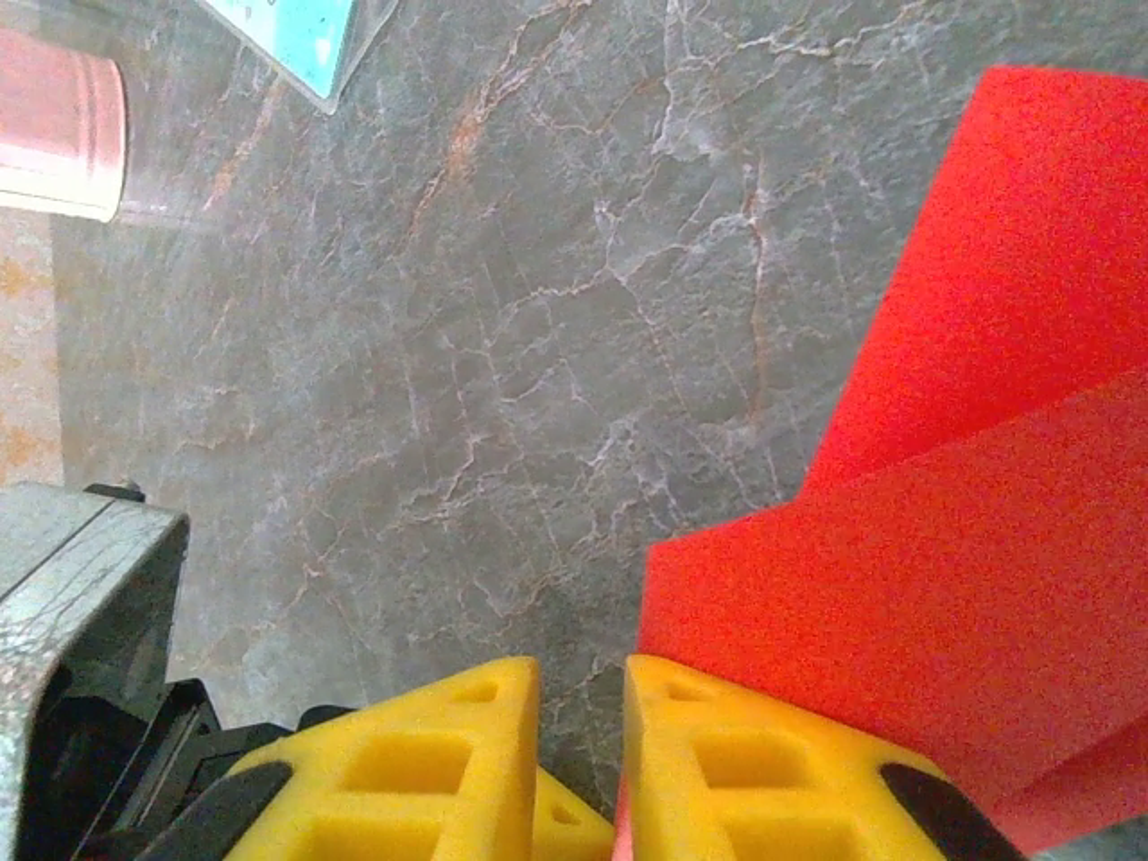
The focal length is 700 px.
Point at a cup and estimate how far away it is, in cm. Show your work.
Pixel: (54, 135)
Edge pixels: (63, 49), (63, 214)
Size in pixels = 214 - 49 = 165 px
True size: about 8.5 cm
Distance from the camera = focal length * true size / size in pixels = 700 * 8.5 / 165 = 36.1 cm
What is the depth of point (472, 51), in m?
0.164
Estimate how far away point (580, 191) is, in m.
0.141
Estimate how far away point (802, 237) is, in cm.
10.8
